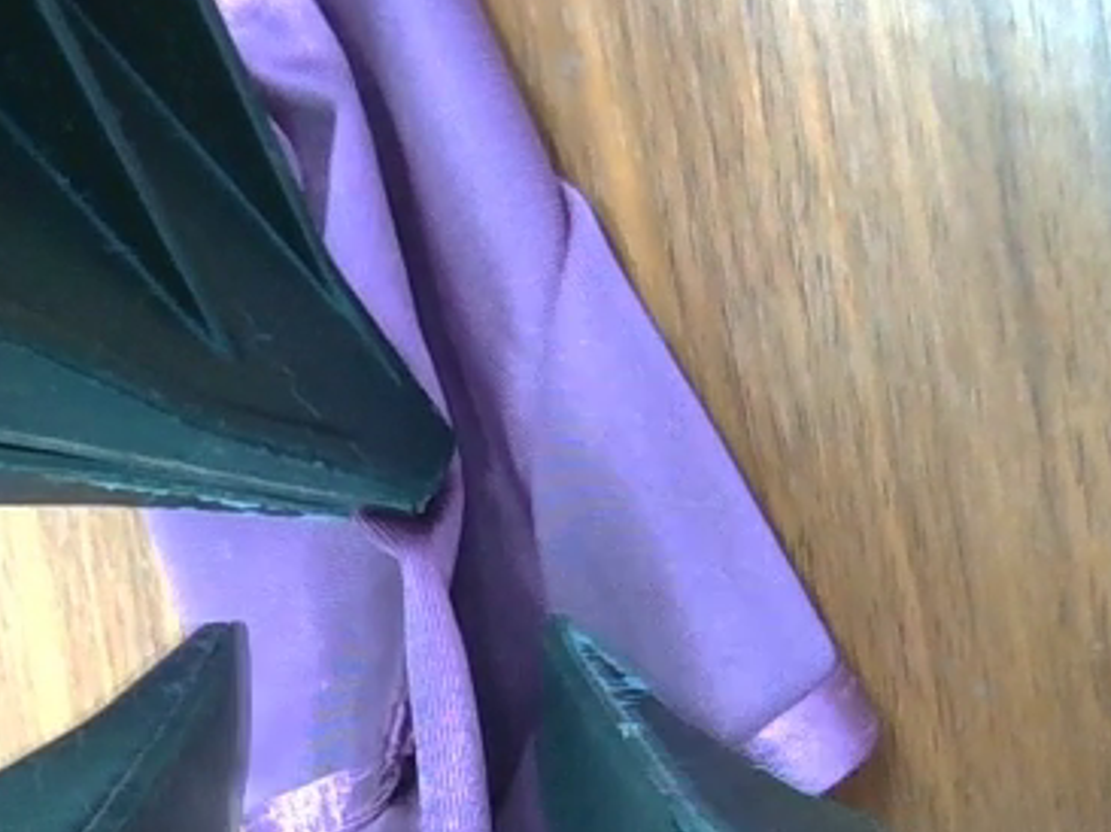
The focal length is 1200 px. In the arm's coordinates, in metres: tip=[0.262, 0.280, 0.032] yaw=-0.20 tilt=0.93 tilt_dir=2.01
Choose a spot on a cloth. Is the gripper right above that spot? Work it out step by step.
Cloth: pixel (593, 502)
Spot straight below the gripper: (393, 646)
Offset right in the image: about 0.022 m
Offset up in the image: about 0.020 m
Image right, in the arm's axes = (cos(yaw), sin(yaw)) = (cos(-0.20), sin(-0.20)) = (0.980, -0.199)
Image up, in the arm's axes = (-sin(yaw), cos(yaw)) = (0.199, 0.980)
Move = offset right * image right + offset up * image up = 0.022 * (0.980, -0.199) + 0.020 * (0.199, 0.980) = (0.026, 0.015) m
New position = tip + move = (0.262, 0.280) + (0.026, 0.015) = (0.288, 0.295) m
Distance to move = sqrt(0.026^2 + 0.015^2) = 0.030 m
Lined up (within 0.02 m)? 0.030 >= 0.02, so no
